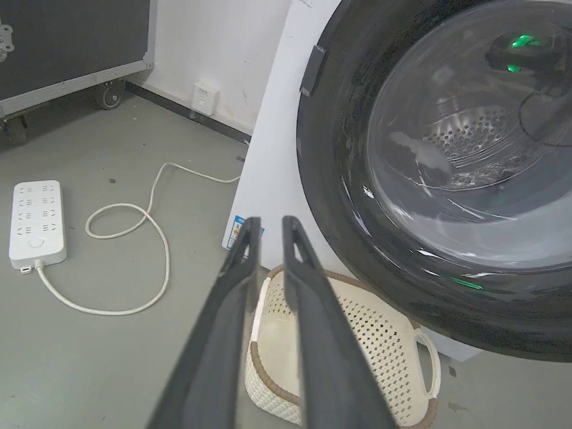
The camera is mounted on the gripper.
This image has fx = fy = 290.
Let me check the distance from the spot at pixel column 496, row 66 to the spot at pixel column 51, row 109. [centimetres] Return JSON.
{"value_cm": 124.9}
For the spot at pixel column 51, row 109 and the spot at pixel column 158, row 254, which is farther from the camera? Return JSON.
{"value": "spot at pixel column 51, row 109"}
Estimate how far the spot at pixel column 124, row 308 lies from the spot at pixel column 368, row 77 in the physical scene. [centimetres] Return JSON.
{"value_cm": 58.4}
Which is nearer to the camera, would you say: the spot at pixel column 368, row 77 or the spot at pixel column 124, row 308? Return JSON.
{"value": "spot at pixel column 368, row 77"}
